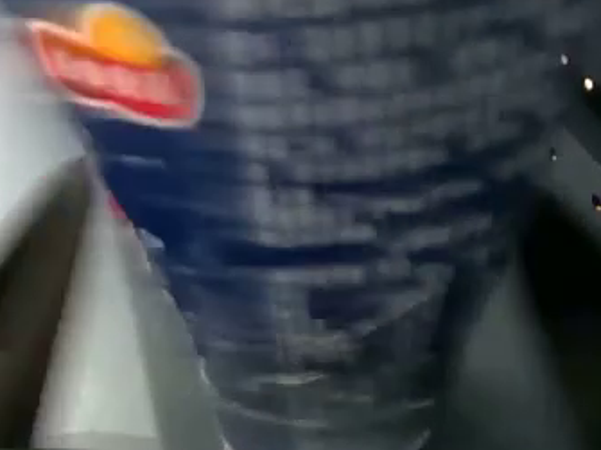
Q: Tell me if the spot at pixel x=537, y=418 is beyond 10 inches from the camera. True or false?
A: False.
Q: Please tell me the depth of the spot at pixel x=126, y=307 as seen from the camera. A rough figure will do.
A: 10 inches.
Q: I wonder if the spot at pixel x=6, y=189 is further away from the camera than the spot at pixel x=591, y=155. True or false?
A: True.
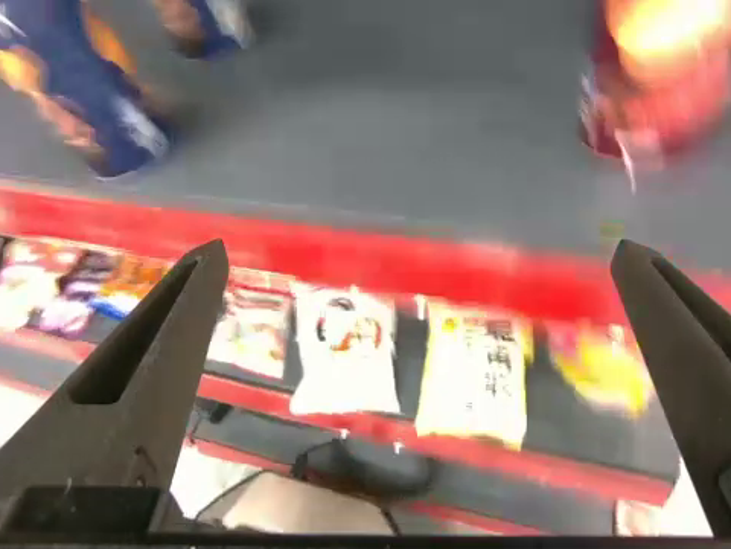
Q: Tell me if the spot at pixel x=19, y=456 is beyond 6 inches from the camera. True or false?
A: False.
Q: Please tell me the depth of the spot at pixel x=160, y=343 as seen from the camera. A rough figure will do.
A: 3 inches.
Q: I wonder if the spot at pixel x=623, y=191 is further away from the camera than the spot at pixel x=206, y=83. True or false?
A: False.
